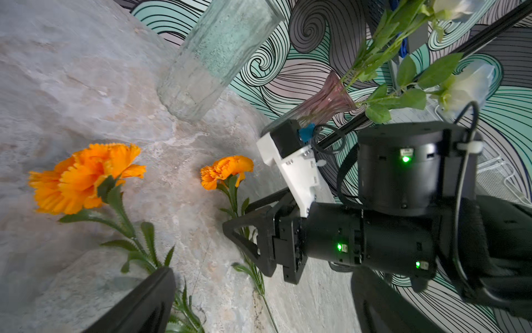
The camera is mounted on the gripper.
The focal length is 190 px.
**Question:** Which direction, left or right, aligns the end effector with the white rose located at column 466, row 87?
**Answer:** right

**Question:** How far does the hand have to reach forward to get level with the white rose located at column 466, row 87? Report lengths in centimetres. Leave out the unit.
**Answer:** 27.0

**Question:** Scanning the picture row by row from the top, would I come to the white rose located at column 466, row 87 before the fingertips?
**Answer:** yes

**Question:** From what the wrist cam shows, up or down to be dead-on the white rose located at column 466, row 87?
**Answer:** up

